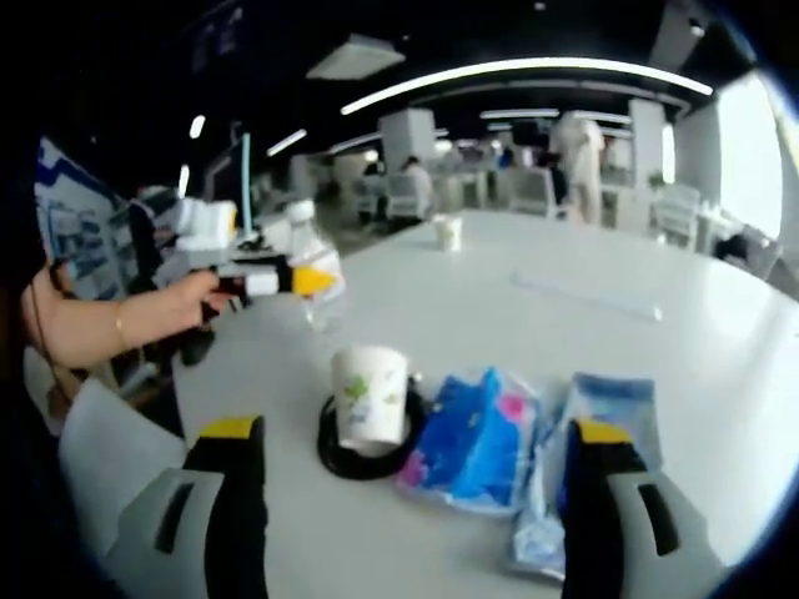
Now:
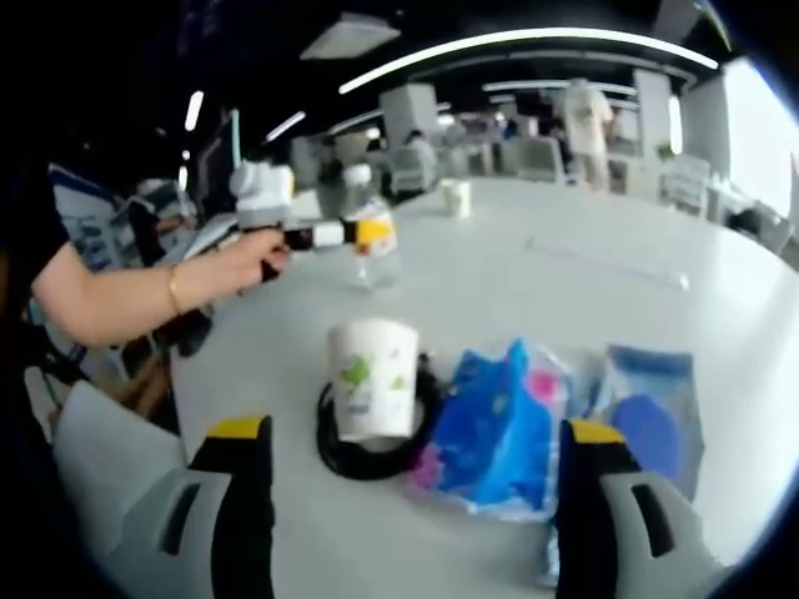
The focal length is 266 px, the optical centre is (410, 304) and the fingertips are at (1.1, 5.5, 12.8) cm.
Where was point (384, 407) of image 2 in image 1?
[380, 418]
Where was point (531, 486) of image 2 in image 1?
[499, 487]
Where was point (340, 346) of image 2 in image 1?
[343, 366]
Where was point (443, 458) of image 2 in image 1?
[426, 463]
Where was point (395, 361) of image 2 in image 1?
[389, 380]
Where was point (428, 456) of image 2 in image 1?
[413, 460]
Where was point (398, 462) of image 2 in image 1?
[388, 465]
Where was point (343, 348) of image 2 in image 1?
[346, 368]
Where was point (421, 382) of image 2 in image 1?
[409, 400]
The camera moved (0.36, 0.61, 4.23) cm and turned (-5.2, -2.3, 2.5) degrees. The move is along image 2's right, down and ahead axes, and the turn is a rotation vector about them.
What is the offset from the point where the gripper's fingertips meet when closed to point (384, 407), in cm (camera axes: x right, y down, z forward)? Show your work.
Same point in image 1: (380, 418)
Lens distortion: too large to triangulate
Estimated depth ≈ 16.2 cm
Right of the camera ≈ -1.7 cm
Down from the camera ≈ 6.6 cm
Offset = (right, down, depth) − fingertips = (-1.7, 6.6, 16.2) − (1.1, 5.5, 12.8) = (-2.8, 1.1, 3.4) cm
If I closed now, would that point be between the fingertips? no
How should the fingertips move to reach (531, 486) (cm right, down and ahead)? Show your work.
Same point in image 1: (499, 487)
Lens distortion: significant, but it mostly cancels in the depth
With the camera's turn undone = (499, 487) rotated by (5.2, 2.3, -2.5) degrees = (513, 452)
Disparity in y = 452 − 486 = -34 px
Pixels from centre = 452 − 304 = 148 px
Depth = (focal length × move down − pixels from centre × move ahead) ÷ disparity = (266 × 0.61 − 148 × 4.23) ÷ (-34) = (162.26 − 626.04) ÷ (-34) = -463.78 ÷ (-34) = 13.6 cm
Right of the camera ≈ 8.2 cm
Down from the camera ≈ 12.3 cm
Offset = (right, down, depth) − fingertips = (8.2, 12.3, 13.6) − (1.1, 5.5, 12.8) = (7.1, 6.8, 0.8) cm
If I closed now, would that point be between the fingertips? no
